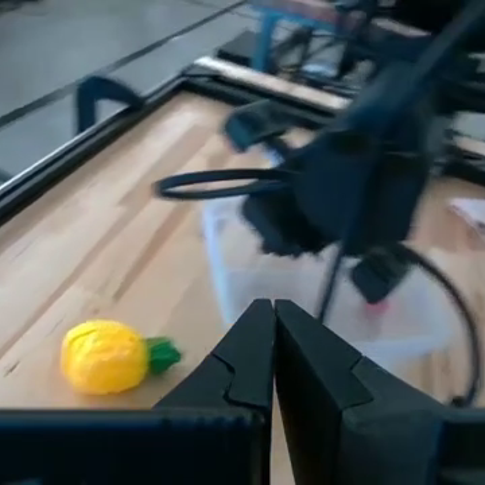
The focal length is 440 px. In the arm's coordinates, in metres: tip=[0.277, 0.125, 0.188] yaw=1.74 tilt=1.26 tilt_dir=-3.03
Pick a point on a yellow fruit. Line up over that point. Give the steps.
Yellow fruit: at (105, 357)
Where the gripper would land: below the image
Error right in the image ≈ -0.070 m
Error up in the image ≈ 0.100 m
Image right, in the arm's axes = (cos(yaw), sin(yaw)) = (cos(1.74), sin(1.74)) = (-0.168, 0.986)
Image up, in the arm's axes = (-sin(yaw), cos(yaw)) = (-0.986, -0.168)
Move = error right × image right + error up × image up = -0.070 × (-0.168, 0.986) + 0.100 × (-0.986, -0.168) = (-0.087, -0.086) m
New position = tip + move = (0.277, 0.125) + (-0.087, -0.086) = (0.190, 0.039) m
Length of the move = √((-0.087)² + (-0.086)²) = 0.122 m
Already lined up (within 0.02 m)? 0.122 ≥ 0.02, so no
